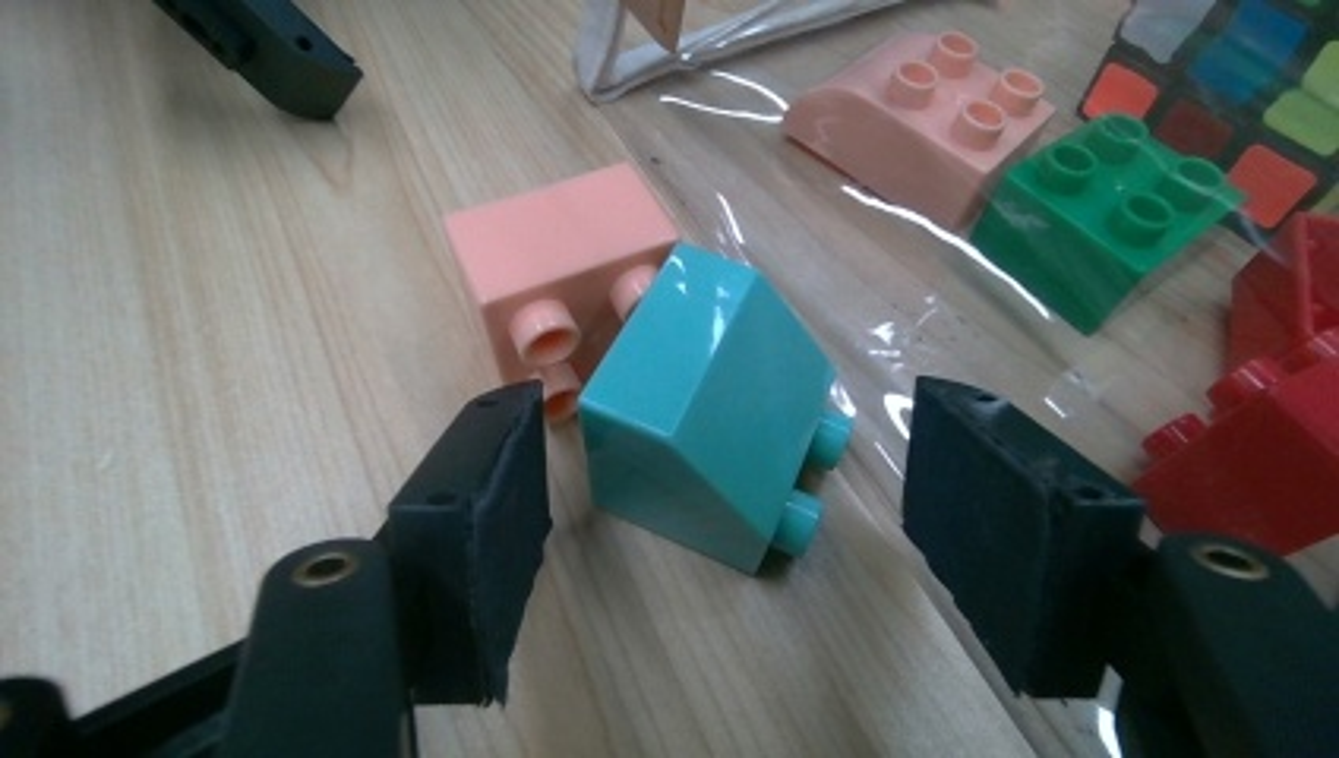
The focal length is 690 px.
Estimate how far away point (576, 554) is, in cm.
10.7
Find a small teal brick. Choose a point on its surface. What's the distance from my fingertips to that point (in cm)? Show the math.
Where the fingertips would meet: at (723, 419), depth ≈ 11.2 cm
Small teal brick: at (708, 421), depth ≈ 8.7 cm
Forward = object depth − fingertip depth = 8.7 − 11.2 = -2.5 cm
Right of the fingertips ≈ -0.4 cm
Down from the fingertips ≈ -0.1 cm
Total distance = √(forward² + right² + down²) = √((-2.5)² + (-0.4)² + (-0.1)²) = 2.5 cm
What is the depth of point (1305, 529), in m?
0.09
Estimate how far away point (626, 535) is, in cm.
10.9
